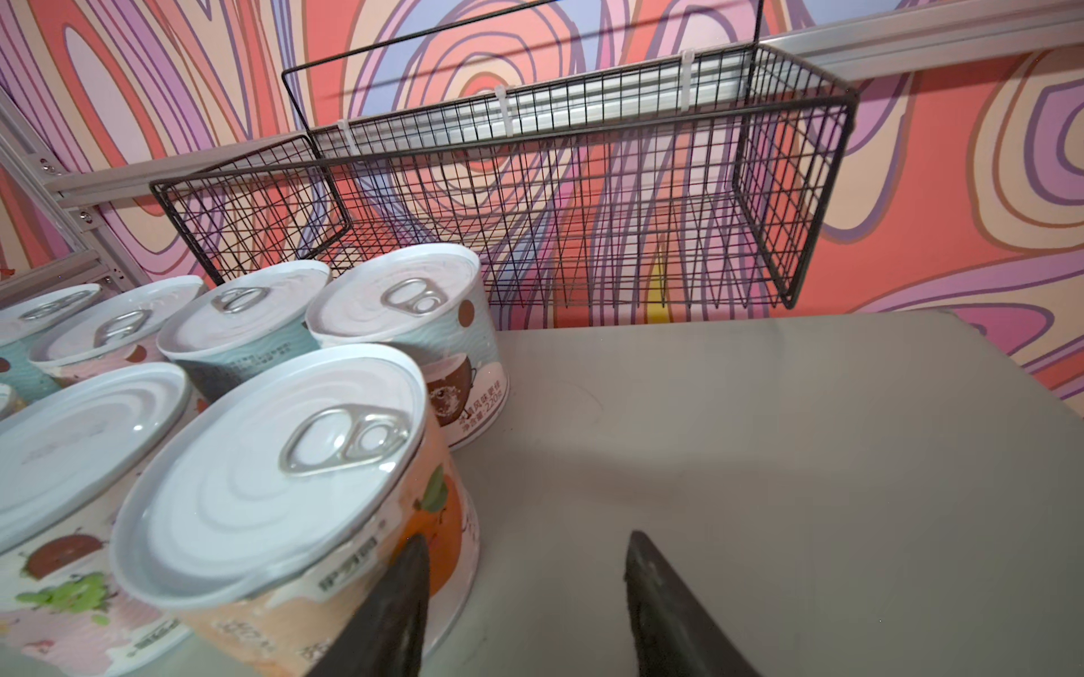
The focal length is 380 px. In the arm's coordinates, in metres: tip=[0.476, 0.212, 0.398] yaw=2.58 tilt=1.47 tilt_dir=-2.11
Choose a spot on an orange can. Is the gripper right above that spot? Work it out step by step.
Orange can: pixel (282, 498)
Spot straight below the gripper: (536, 618)
Error right in the image ≈ -0.049 m
Error up in the image ≈ 0.003 m
Image right, in the arm's axes = (cos(yaw), sin(yaw)) = (cos(2.58), sin(2.58)) = (-0.846, 0.533)
Image up, in the arm's axes = (-sin(yaw), cos(yaw)) = (-0.533, -0.846)
Move = error right × image right + error up × image up = -0.049 × (-0.846, 0.533) + 0.003 × (-0.533, -0.846) = (0.040, -0.029) m
Target = tip + move = (0.476, 0.212) + (0.040, -0.029) = (0.516, 0.183) m
Distance to move = √(0.040² + (-0.029)²) = 0.049 m
Lined up (within 0.02 m)? 0.049 ≥ 0.02, so no
